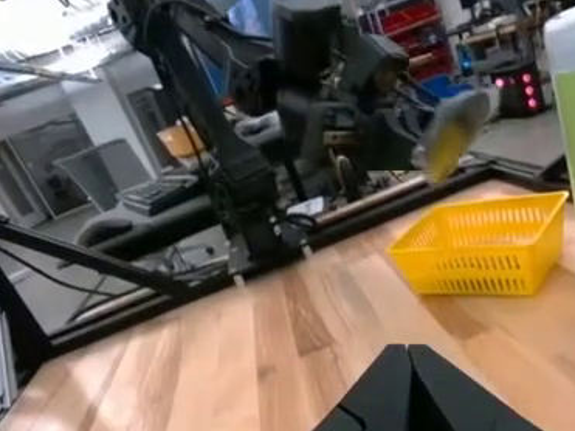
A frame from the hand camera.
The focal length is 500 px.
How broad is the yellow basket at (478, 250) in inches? 6.2
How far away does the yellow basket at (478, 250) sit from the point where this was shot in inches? 17.4
